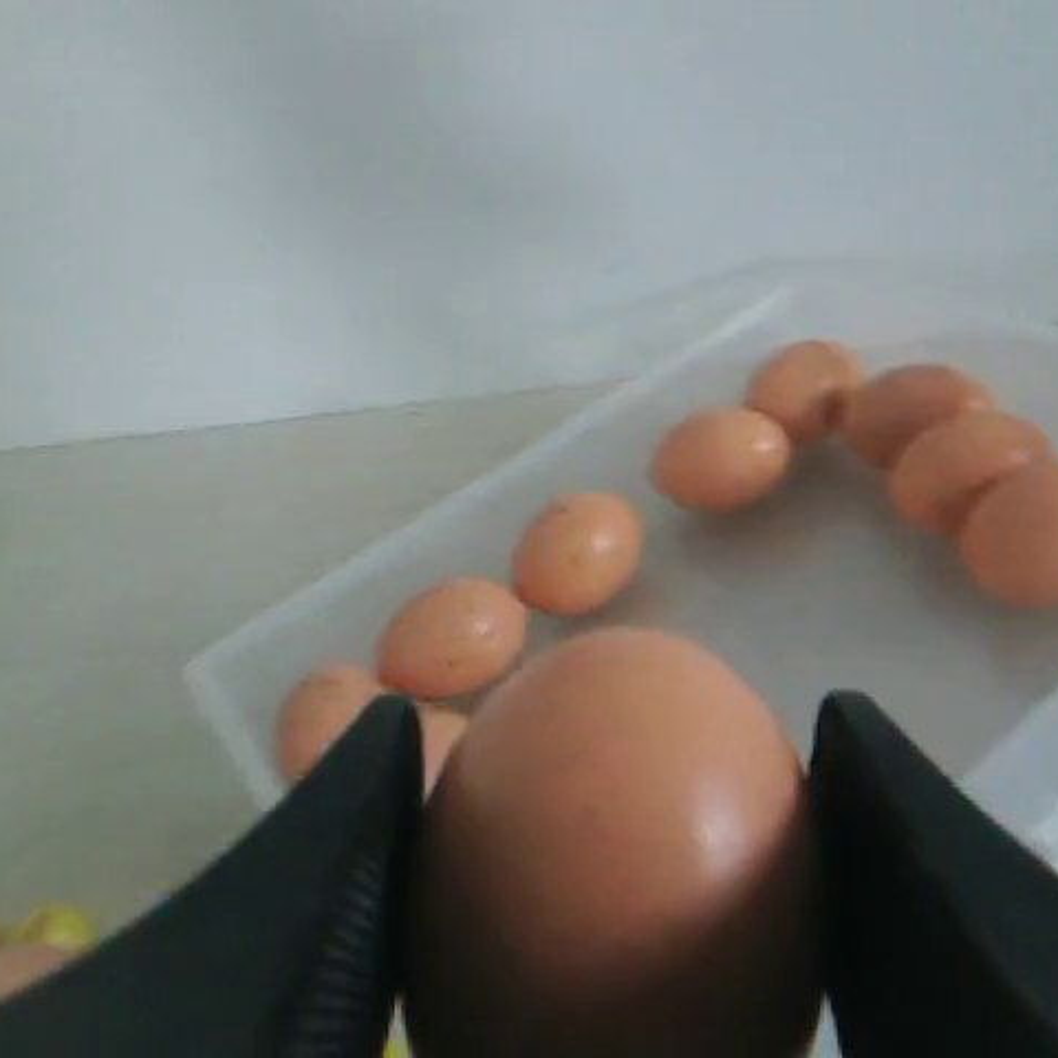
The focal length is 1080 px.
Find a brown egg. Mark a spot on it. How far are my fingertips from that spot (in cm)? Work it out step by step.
Where the fingertips would meet: at (620, 773), depth ≈ 12.0 cm
Brown egg: at (616, 904), depth ≈ 9.0 cm
Ahead = object depth − fingertip depth = 9.0 − 12.0 = -3.0 cm
Right of the fingertips ≈ 0.0 cm
Down from the fingertips ≈ 0.3 cm
Distance = √(ahead² + right² + down²) = √((-3.0)² + 0.0² + 0.3²) = 3.0 cm
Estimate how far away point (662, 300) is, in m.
0.566
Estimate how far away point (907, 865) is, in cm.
8.7
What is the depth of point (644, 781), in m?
0.095
